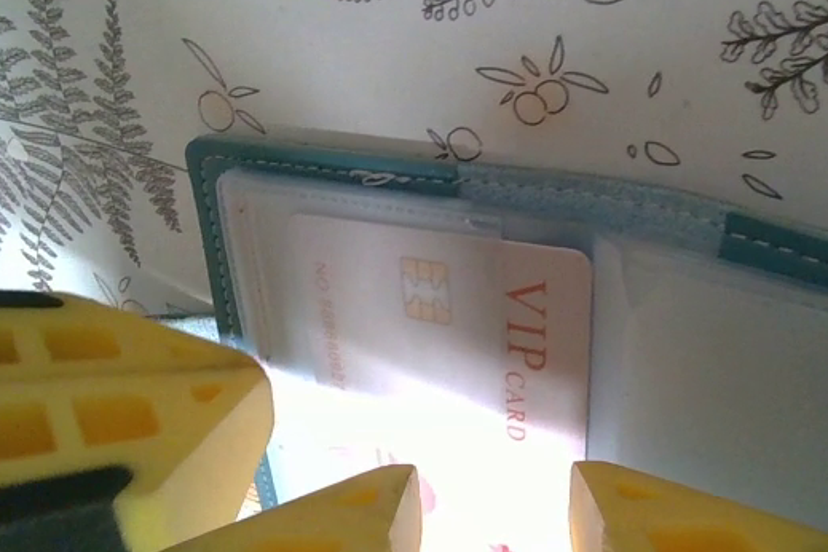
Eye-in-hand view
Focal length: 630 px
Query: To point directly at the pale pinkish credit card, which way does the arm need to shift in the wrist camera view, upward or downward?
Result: Up.
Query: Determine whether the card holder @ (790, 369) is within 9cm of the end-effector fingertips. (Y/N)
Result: Y.
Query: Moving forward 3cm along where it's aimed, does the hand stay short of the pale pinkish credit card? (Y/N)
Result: N.
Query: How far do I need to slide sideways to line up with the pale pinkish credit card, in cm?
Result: 0.9cm to the left.
